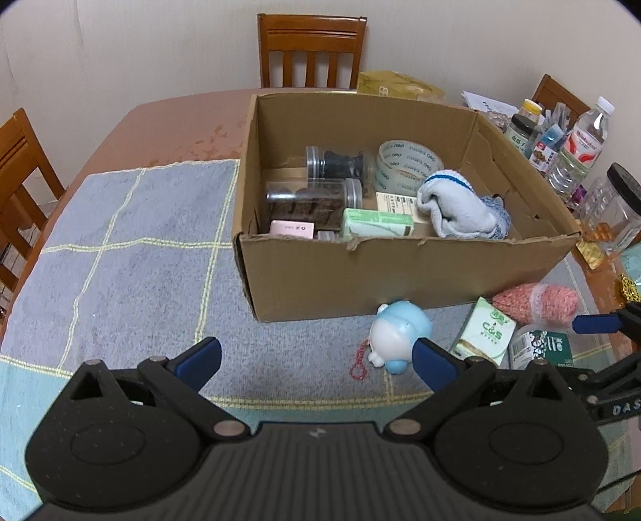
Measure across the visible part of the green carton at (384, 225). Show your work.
Actual size ≈ 6.5 cm
Opposite edges: (341, 225), (413, 225)
Apparent size = 413 - 341 = 72 px
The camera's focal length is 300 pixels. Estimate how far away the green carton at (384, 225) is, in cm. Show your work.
Depth = focal length * actual size / apparent size = 300 * 6.5 / 72 = 27.1 cm
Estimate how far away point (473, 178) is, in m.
0.356
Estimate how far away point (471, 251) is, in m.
0.176
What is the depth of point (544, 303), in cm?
19.4
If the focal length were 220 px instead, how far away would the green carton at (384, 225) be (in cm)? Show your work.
Depth = focal length * actual size / apparent size = 220 * 6.5 / 72 = 19.9 cm
